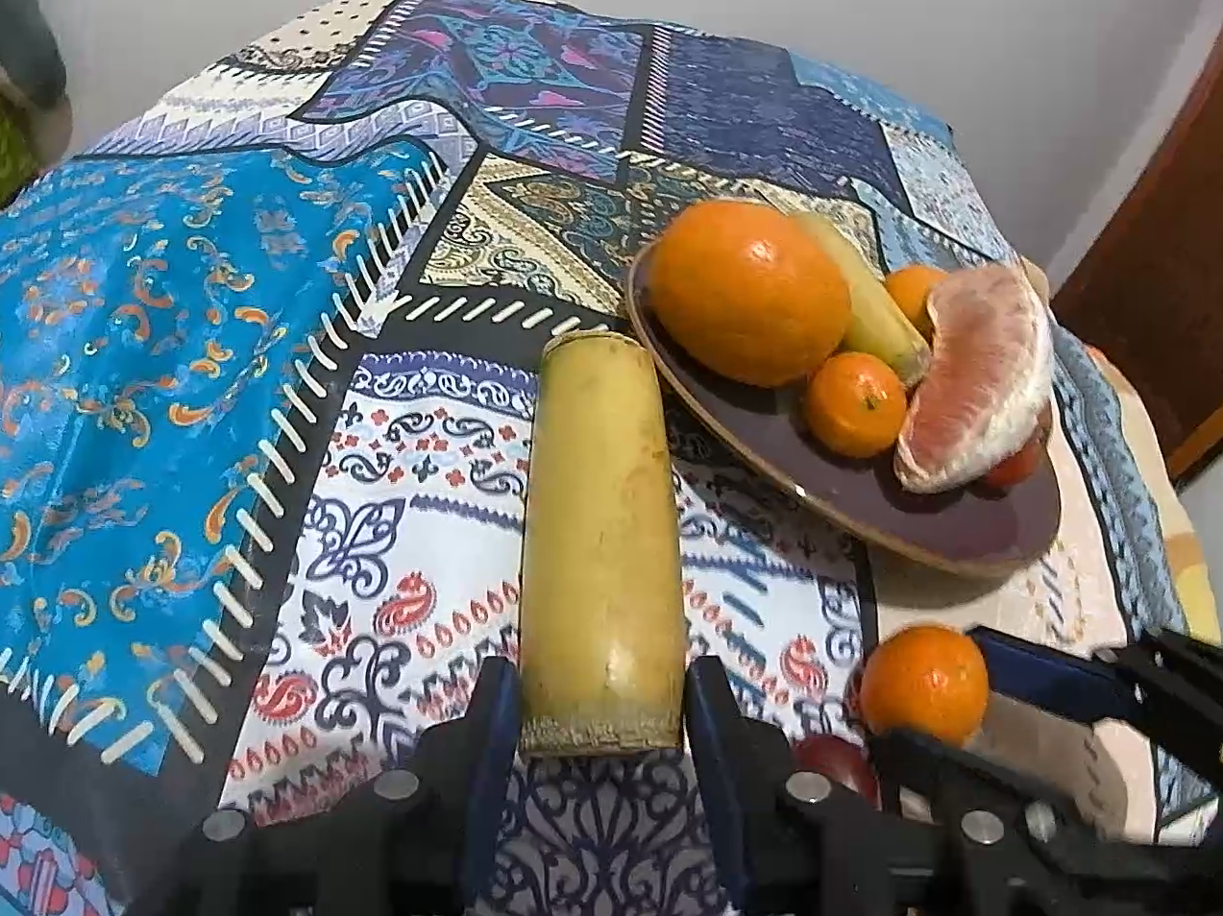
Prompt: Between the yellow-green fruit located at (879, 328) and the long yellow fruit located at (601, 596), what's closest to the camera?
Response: long yellow fruit

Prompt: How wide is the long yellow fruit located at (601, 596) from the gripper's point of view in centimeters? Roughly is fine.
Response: 3

